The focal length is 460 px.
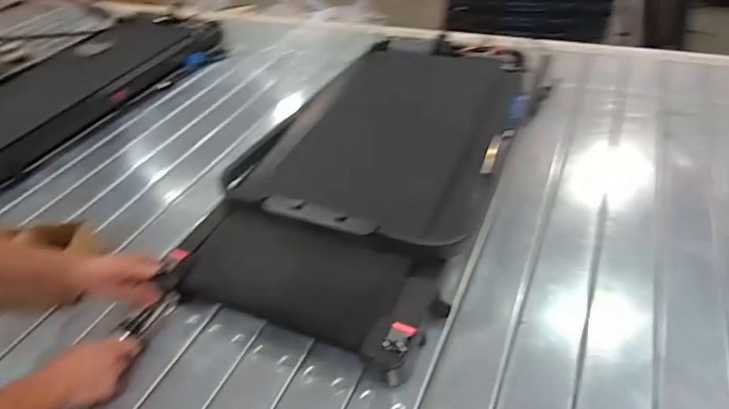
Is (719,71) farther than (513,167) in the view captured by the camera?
Yes

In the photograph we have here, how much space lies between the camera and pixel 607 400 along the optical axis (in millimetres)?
653

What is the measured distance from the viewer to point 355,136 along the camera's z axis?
1.229 metres

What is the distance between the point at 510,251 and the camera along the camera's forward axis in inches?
35.08

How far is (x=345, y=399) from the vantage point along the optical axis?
2.276ft

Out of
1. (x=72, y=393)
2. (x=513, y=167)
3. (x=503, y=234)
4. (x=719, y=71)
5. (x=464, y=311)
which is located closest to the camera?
(x=72, y=393)

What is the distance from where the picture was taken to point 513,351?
0.728 m

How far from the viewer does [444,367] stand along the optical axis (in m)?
0.721

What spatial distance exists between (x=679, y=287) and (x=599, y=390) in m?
0.273

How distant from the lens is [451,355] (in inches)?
29.02

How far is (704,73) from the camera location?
1296 mm

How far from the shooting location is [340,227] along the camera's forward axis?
793 millimetres

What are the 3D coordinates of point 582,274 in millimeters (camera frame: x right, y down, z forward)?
(396, 128, 831)

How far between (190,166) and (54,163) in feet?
1.278

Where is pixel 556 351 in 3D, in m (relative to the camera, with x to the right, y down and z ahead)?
(0.302, 0.231, 0.721)

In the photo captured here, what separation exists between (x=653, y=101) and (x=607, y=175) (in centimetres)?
40.6

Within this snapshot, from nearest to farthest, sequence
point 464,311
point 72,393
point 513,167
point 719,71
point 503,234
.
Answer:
1. point 72,393
2. point 464,311
3. point 503,234
4. point 513,167
5. point 719,71

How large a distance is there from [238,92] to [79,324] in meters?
0.938

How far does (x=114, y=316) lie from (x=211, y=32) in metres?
1.392

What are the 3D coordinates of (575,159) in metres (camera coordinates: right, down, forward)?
(0.508, -0.109, 1.099)

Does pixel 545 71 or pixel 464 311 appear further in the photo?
pixel 545 71

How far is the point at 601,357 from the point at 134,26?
2.129 metres
